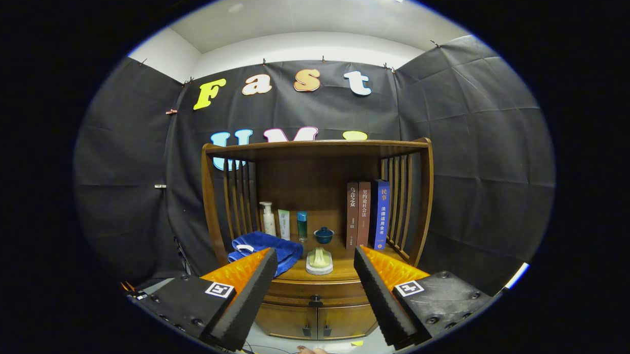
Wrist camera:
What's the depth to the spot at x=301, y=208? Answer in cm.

I'd say 69.9 cm.

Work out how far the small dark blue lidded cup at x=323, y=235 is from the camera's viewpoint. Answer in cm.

Around 56.7 cm.

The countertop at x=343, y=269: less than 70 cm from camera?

Yes.

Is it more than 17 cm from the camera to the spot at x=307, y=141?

Yes.

